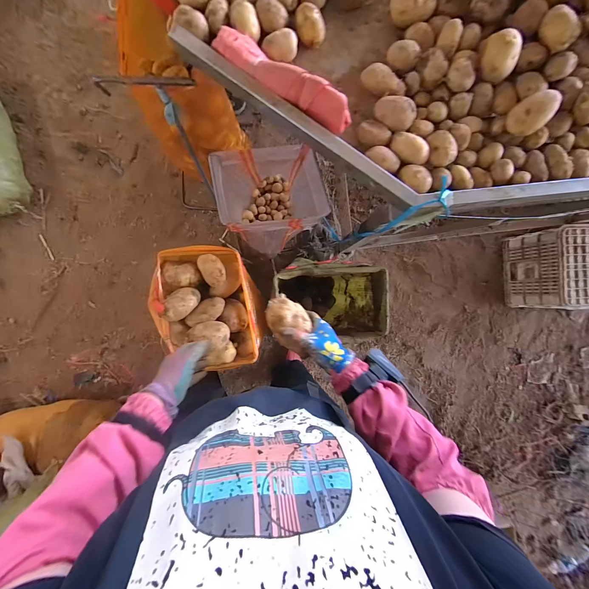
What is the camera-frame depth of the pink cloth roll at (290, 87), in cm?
51.5
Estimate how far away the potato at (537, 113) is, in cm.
55.1
